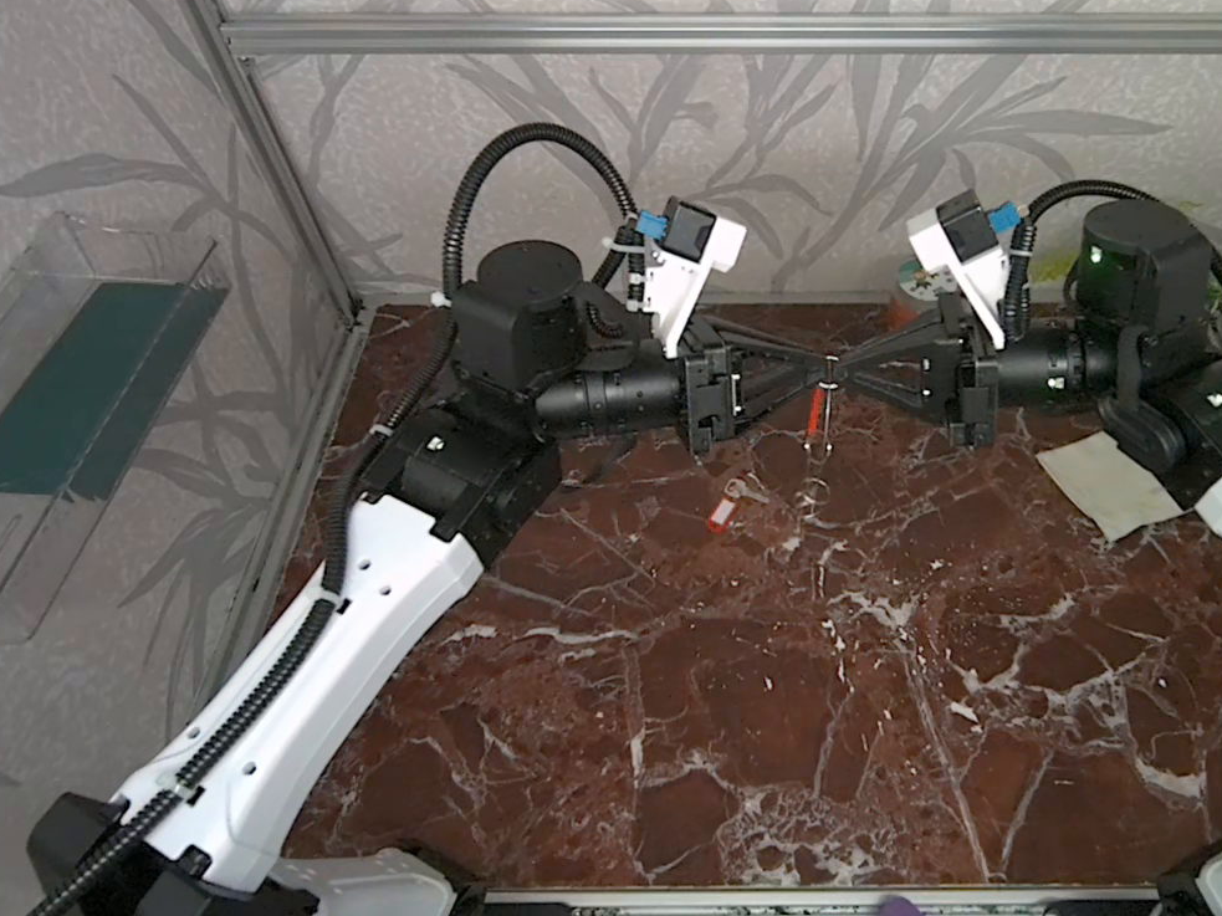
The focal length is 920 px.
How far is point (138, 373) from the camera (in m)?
0.68
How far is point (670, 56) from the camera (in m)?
1.02
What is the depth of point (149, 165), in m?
0.90
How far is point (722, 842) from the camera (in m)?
0.81
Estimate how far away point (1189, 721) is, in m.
0.88
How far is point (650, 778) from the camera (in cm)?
84.6
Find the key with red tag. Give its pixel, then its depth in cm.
(735, 491), 105.0 cm
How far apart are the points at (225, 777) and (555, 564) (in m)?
0.58
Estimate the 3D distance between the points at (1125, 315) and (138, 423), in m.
0.71
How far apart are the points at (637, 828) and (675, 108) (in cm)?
75.8
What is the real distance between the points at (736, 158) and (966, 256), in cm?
62.3
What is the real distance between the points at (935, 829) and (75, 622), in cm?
77.2
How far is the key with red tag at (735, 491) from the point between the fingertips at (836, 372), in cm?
46.3
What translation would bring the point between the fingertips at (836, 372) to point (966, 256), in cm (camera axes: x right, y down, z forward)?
7.2, -6.9, -6.1
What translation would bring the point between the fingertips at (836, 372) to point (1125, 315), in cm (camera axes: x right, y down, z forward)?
16.3, -3.3, -7.5
